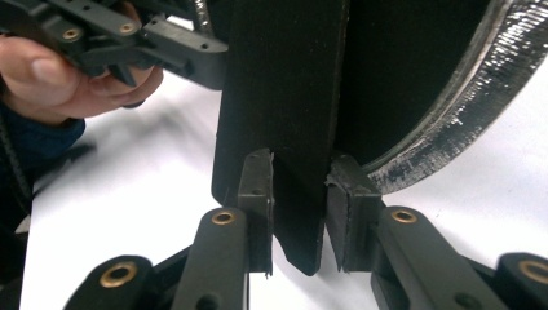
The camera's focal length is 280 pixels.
**Who is nearer to the camera, the surface at column 82, row 178 or the flat black strip at pixel column 284, row 116?**
flat black strip at pixel column 284, row 116

**I need to know which is nearer the camera, the surface at column 186, row 51 or the surface at column 334, row 14.**
surface at column 334, row 14

**what depth is the surface at column 185, row 113 at
Use metres. Number only.**
0.250

**Does the surface at column 43, row 92 sit beyond the 0.4m mark from the camera? Write 1 for yes and 0 for no.**
0

**I want to know how far the surface at column 509, row 123 is from the camera. Use metres. Number only.**
0.134

**How distant is the flat black strip at pixel column 284, row 116 from the surface at column 509, row 123 (metres)? Number only.**
0.117

